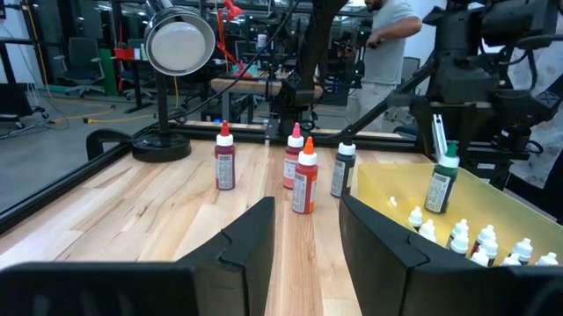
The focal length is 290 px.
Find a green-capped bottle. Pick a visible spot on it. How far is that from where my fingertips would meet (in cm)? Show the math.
Where the fingertips would meet: pixel (310, 210), depth ≈ 11.0 cm
Green-capped bottle: pixel (444, 175), depth ≈ 44.2 cm
Forward = object depth - fingertip depth = 44.2 - 11.0 = 33.2 cm
Right of the fingertips ≈ 24.1 cm
Down from the fingertips ≈ 0.4 cm
Straight-line distance = √(forward² + right² + down²) = √(33.2² + 24.1² + 0.4²) = 41.0 cm
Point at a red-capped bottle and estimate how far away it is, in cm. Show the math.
Location: (225, 147)
Edges: (224, 121), (224, 190)
Apparent span = 190 - 121 = 69 px
True span ≈ 12.0 cm
Distance from the camera = focal length · true span / apparent span = 290 · 12.0 / 69 = 50.4 cm
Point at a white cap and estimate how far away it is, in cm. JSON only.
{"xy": [522, 249], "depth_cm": 33.3}
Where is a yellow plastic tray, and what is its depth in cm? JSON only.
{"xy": [479, 204], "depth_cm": 45.5}
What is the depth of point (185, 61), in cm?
52.9
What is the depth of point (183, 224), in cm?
40.2
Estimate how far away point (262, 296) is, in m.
0.082
